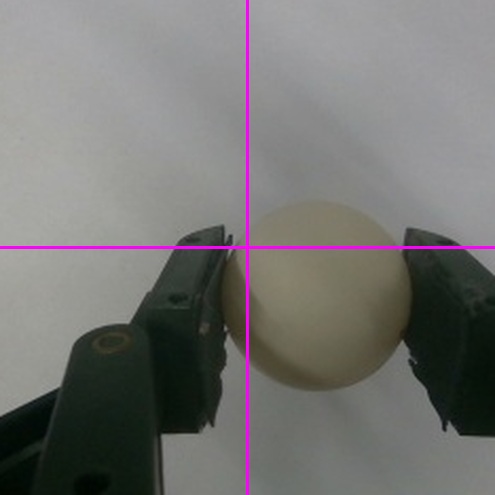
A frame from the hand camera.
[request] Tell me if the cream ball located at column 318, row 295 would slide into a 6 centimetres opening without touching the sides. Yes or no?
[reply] Yes.
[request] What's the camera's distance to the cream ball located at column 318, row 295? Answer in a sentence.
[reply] It's about 8.1 centimetres away.
